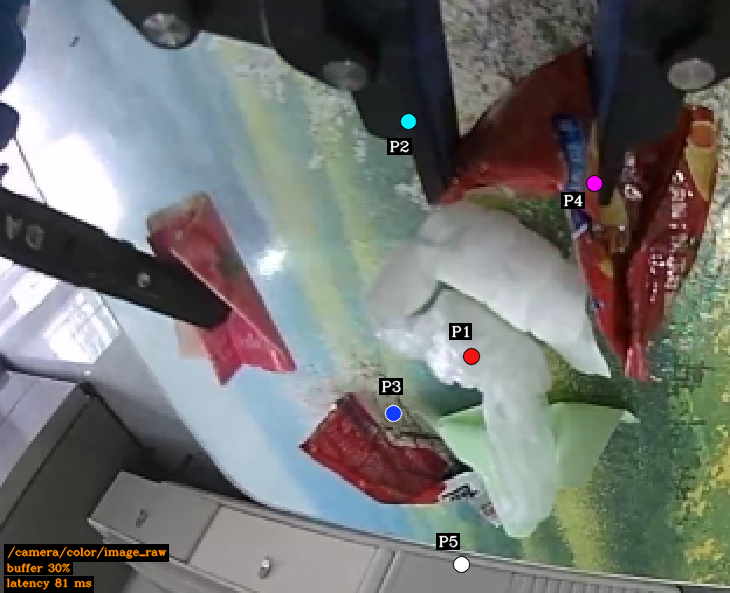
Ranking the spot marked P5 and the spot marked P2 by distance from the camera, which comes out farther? The spot marked P5, by depth.
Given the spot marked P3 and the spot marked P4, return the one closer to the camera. the spot marked P4
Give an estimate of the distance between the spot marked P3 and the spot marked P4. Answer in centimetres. Looks like 21.9 centimetres.
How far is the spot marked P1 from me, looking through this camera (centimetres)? Roughly 21.0 centimetres from the viewpoint.
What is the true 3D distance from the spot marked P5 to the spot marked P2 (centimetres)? My estimate is 126.5 centimetres.
